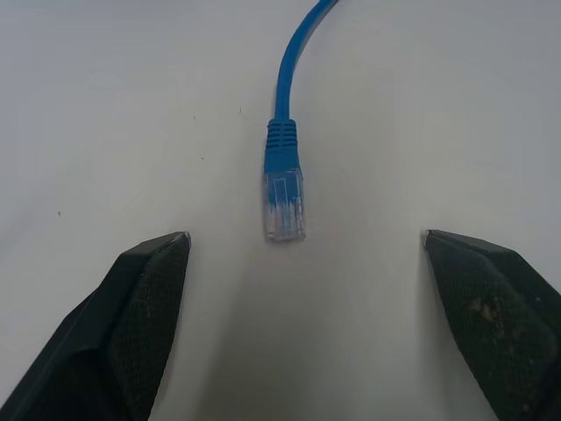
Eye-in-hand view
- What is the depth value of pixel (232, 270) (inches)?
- 4.0 in
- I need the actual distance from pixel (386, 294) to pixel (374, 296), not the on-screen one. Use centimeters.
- 0.3 cm
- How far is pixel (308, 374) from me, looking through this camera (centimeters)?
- 8.9 cm
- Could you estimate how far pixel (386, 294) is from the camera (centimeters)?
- 9.7 cm
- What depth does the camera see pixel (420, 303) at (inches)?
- 3.8 in
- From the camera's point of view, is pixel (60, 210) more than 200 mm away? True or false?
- false
